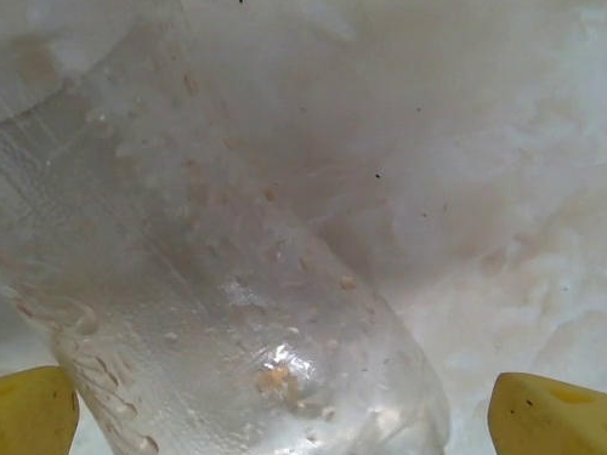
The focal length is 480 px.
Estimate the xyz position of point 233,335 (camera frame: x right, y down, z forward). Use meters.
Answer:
(-0.014, 0.022, 0.096)

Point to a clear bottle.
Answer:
(203, 289)

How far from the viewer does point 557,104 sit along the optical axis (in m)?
0.148

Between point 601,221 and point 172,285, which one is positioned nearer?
point 172,285

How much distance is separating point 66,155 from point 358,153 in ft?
0.254

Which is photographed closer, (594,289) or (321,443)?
(321,443)

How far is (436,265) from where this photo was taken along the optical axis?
0.142 meters

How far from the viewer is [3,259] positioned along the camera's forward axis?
8.5cm

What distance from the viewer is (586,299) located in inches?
6.06

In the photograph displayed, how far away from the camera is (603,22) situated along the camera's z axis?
5.90 inches

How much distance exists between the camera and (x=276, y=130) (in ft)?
0.423

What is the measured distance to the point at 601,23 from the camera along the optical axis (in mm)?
150

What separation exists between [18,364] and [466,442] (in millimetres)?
129

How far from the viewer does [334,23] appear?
0.131 m

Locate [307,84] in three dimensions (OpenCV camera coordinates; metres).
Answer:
(0.001, -0.039, 0.130)

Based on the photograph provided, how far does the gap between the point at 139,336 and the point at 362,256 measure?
0.068 m

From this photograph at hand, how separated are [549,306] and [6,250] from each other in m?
0.148
